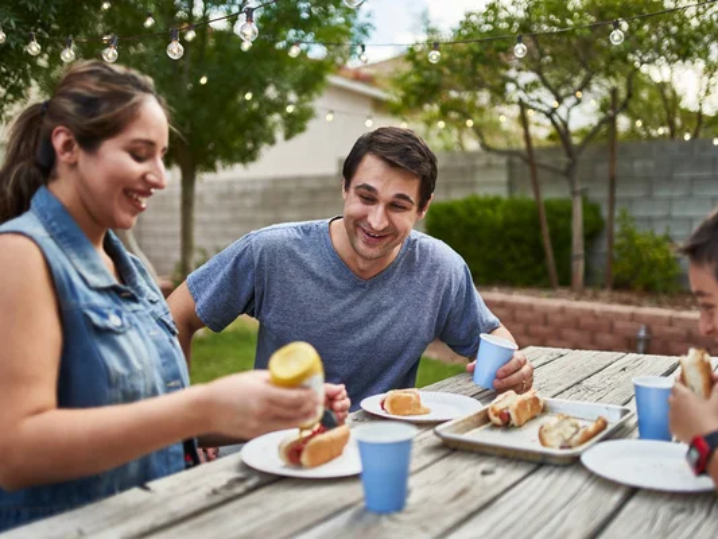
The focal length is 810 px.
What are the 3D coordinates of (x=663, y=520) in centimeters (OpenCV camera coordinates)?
(53, 43, 140)

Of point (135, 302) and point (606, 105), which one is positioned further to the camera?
point (606, 105)

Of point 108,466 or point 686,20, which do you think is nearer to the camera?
point 108,466

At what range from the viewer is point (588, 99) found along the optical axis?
310 inches

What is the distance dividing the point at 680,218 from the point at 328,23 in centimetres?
385

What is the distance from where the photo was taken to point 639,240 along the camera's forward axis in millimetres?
7443

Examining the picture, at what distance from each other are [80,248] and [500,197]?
6.93m

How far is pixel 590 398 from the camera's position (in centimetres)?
236

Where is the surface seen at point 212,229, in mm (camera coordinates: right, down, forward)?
(-2153, -583, 11919)

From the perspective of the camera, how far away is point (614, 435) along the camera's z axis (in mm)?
1929

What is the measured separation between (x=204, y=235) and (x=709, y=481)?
35.9ft

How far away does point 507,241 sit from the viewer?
8004 mm

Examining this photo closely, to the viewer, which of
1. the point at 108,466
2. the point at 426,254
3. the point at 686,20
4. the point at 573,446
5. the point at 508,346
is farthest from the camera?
the point at 686,20

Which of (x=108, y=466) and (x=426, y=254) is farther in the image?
(x=426, y=254)

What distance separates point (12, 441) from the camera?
137 centimetres

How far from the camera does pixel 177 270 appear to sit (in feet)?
32.3

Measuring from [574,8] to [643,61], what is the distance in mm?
765

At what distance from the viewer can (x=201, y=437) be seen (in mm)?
2255

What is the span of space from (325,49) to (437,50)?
163 inches

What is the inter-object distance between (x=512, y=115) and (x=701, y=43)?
239 cm

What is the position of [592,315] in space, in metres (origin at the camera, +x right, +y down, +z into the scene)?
(1.84, 0.37, 6.41)

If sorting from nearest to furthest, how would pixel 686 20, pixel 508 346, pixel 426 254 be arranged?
1. pixel 508 346
2. pixel 426 254
3. pixel 686 20

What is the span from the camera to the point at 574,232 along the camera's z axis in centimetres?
759
